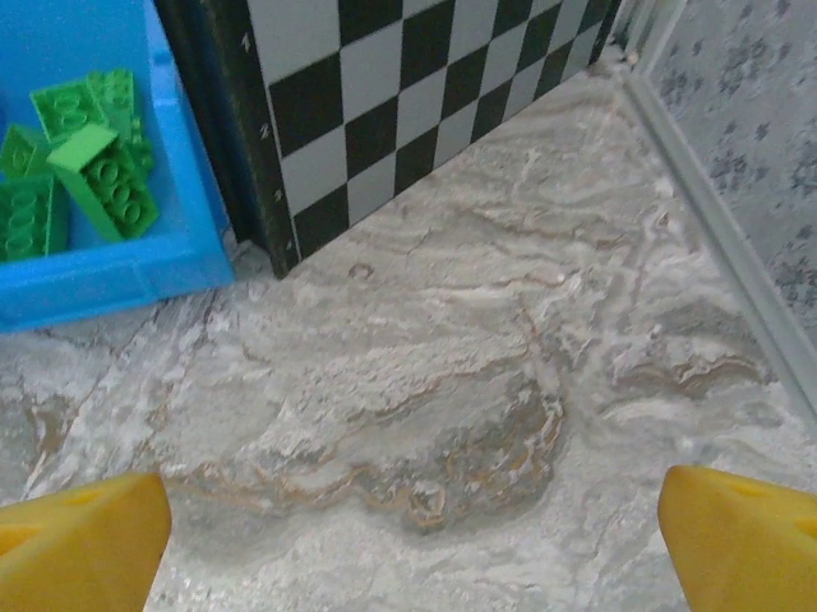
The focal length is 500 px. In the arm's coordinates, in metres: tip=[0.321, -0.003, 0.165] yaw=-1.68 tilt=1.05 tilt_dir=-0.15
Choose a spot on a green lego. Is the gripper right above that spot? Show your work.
Green lego: pixel (95, 166)
Spot straight below the gripper: (398, 582)
Error right in the picture: about -0.159 m
Error up in the picture: about 0.187 m
Picture right, in the arm's axes = (cos(yaw), sin(yaw)) = (cos(-1.68), sin(-1.68)) = (-0.109, -0.994)
Picture up, in the arm's axes = (-sin(yaw), cos(yaw)) = (0.994, -0.109)
Move = error right * picture right + error up * picture up = -0.159 * (-0.109, -0.994) + 0.187 * (0.994, -0.109) = (0.203, 0.138) m
Target = tip + move = (0.321, -0.003) + (0.203, 0.138) = (0.524, 0.135) m
Distance to move = sqrt(0.203^2 + 0.138^2) = 0.245 m
Lined up (within 0.02 m)? 0.245 >= 0.02, so no
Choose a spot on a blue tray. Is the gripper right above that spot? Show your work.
Blue tray: pixel (55, 41)
Spot straight below the gripper: (398, 582)
Error right in the picture: about -0.237 m
Error up in the picture: about 0.325 m
Picture right, in the arm's axes = (cos(yaw), sin(yaw)) = (cos(-1.68), sin(-1.68)) = (-0.109, -0.994)
Picture up, in the arm's axes = (-sin(yaw), cos(yaw)) = (0.994, -0.109)
Move = error right * picture right + error up * picture up = -0.237 * (-0.109, -0.994) + 0.325 * (0.994, -0.109) = (0.349, 0.200) m
Target = tip + move = (0.321, -0.003) + (0.349, 0.200) = (0.670, 0.197) m
Distance to move = sqrt(0.349^2 + 0.200^2) = 0.402 m
Lined up (within 0.02 m)? 0.402 >= 0.02, so no
